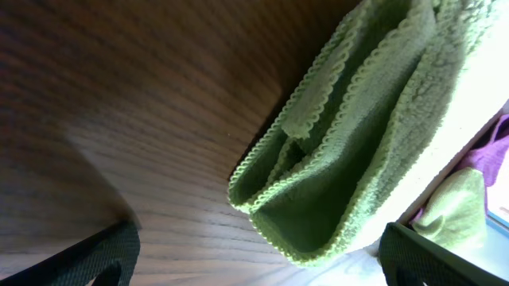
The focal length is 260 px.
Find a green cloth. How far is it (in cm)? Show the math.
Pixel: (319, 175)
Edges: (308, 72), (422, 153)
Apparent size = √((422 − 308)² + (153 − 72)²) = 140 px
Actual size ≈ 4.9 cm
Depth = focal length × actual size / apparent size = 260 × 4.9 / 140 = 9.1 cm
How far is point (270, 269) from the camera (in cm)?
21.6
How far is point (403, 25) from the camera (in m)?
0.071
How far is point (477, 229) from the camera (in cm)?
47.8
